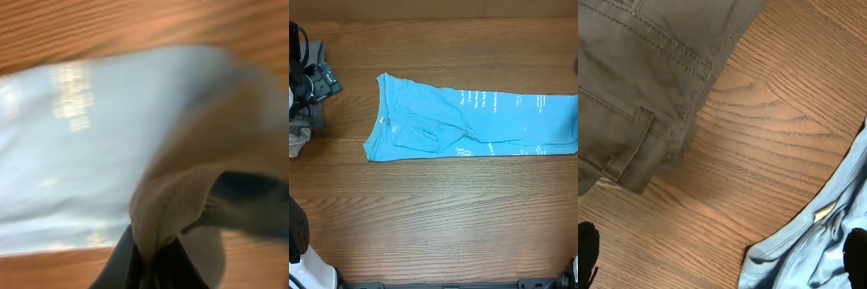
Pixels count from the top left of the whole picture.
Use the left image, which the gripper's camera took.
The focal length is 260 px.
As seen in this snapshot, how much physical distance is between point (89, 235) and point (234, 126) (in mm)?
176

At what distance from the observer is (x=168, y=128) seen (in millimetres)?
218

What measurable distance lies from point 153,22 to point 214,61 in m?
0.054

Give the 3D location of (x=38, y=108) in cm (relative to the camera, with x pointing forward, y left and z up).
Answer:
(23.0, 9.3, 3.1)

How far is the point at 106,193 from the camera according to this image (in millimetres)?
247

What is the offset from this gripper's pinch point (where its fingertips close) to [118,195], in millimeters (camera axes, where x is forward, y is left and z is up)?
(150, 26, -13)

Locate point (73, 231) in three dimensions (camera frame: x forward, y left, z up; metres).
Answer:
(0.266, 0.072, -0.089)

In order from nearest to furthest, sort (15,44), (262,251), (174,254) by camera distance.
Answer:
(174,254) → (15,44) → (262,251)

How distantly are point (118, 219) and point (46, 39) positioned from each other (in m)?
0.172

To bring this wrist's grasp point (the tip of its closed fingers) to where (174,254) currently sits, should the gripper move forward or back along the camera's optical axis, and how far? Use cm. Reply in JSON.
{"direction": "back", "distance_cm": 2.7}

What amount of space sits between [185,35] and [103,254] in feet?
0.733

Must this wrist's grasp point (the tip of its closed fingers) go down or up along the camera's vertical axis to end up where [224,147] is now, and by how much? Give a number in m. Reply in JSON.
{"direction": "up", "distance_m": 0.032}

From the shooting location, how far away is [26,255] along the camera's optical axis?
0.286 m

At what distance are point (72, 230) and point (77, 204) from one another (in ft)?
0.107

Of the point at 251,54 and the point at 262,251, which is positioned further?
the point at 262,251

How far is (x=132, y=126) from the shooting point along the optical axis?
0.223 metres

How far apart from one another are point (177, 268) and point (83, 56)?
7.42 inches

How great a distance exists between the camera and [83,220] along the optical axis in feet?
0.852

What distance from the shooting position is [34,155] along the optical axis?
9.66 inches

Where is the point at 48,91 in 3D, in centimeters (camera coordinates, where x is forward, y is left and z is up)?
(22.4, 8.2, 4.6)

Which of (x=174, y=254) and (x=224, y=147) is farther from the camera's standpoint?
(x=224, y=147)

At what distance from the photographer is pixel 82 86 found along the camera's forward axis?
8.60 inches

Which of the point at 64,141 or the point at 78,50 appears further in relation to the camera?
the point at 64,141

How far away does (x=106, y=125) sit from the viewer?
8.89 inches

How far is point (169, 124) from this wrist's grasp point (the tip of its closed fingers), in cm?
13.4

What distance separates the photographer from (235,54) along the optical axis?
0.194 metres

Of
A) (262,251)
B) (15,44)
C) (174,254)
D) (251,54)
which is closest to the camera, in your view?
(174,254)
